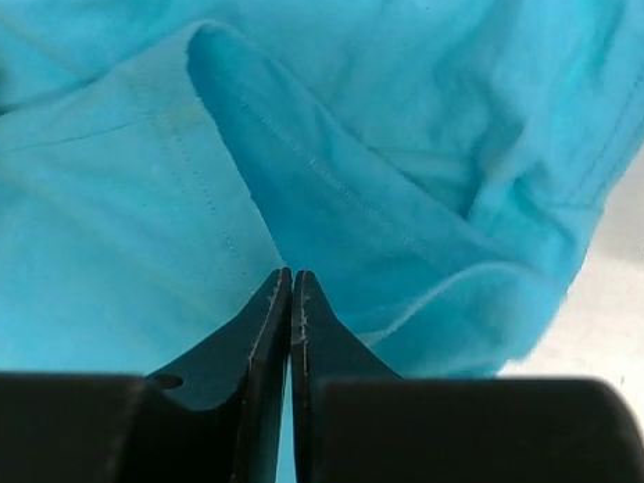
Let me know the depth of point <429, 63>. 17.1 centimetres
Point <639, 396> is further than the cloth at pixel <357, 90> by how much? 3.7 centimetres
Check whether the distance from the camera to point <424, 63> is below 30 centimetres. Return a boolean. True
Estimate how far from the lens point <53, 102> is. 17.4 centimetres
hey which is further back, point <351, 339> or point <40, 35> Point <40, 35>
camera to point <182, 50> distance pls 16.1 centimetres
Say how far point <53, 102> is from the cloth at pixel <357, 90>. 9.9 centimetres
